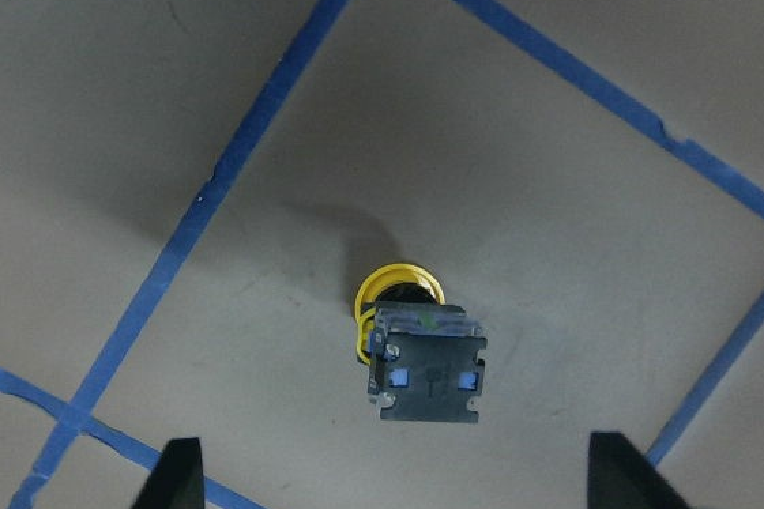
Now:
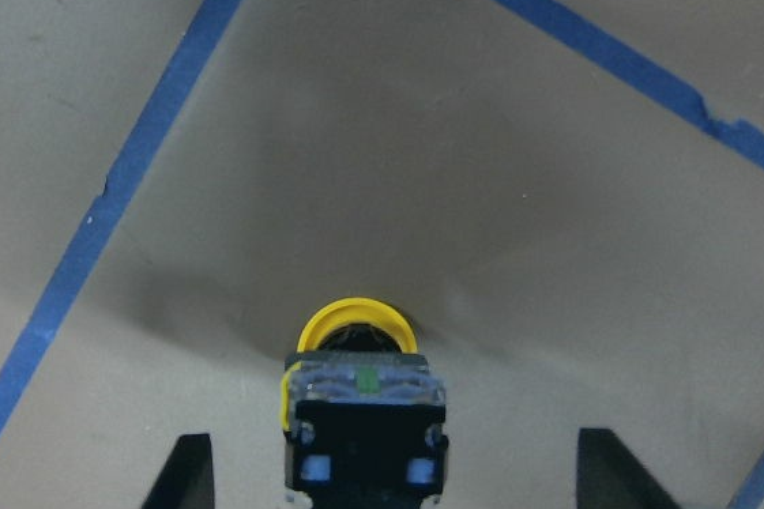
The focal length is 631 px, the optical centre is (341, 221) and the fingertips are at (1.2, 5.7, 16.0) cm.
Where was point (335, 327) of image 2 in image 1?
[389, 284]
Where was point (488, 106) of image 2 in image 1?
[505, 123]
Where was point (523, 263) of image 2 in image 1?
[523, 241]
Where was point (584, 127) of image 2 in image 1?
[575, 140]
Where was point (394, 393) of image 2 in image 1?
[448, 330]
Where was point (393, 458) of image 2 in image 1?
[450, 371]
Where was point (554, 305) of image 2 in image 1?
[545, 273]
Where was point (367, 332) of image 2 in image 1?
[415, 289]
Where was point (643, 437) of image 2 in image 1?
[606, 373]
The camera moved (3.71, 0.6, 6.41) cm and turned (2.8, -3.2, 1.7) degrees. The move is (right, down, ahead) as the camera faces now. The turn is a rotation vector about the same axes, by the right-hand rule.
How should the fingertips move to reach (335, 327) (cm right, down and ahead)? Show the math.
In image 1: (389, 284)
Lens distortion: small
Without the rotation = (389, 284) rotated by (-2.8, 3.2, -1.7) degrees = (427, 314)
Disparity in x = 427 − 335 = 92 px
Pixels from centre = 427 − 341 = 86 px
Depth = (focal length × move right − pixels from centre × move ahead) / disparity = (631 × 3.71 − 86 × 6.41) / 92 = (2341.01 − 551.26) / 92 = 1789.75 / 92 = 19.5 cm
Right of the camera = (x − centre x) × depth / focal length = (335 − 341) × 19.5 / 631 = -0.2 cm
Down from the camera = (y − centre y) × depth / focal length = (327 − 221) × 19.5 / 631 = 3.3 cm
From the fingertips = (right, down, depth) − fingertips = (-0.2, 3.3, 19.5) − (1.2, 5.7, 16.0) = (-1.4, -2.4, 3.5) cm
If I closed now, would that point be between the fingertips? no
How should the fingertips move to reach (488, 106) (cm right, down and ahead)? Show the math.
In image 1: (505, 123)
Lens distortion: small
Without the rotation = (505, 123) rotated by (-2.8, 3.2, -1.7) degrees = (539, 148)
Disparity in x = 539 − 488 = 51 px
Pixels from centre = 539 − 341 = 198 px
Depth = (focal length × move right − pixels from centre × move ahead) / disparity = (631 × 3.71 − 198 × 6.41) / 51 = (2341.01 − 1269.18) / 51 = 1071.83 / 51 = 21.0 cm
Right of the camera = (x − centre x) × depth / focal length = (488 − 341) × 21.0 / 631 = 4.9 cm
Down from the camera = (y − centre y) × depth / focal length = (106 − 221) × 21.0 / 631 = -3.8 cm
From the fingertips = (right, down, depth) − fingertips = (4.9, -3.8, 21.0) − (1.2, 5.7, 16.0) = (3.7, -9.5, 5.0) cm
If I closed now, would that point be between the fingertips? no
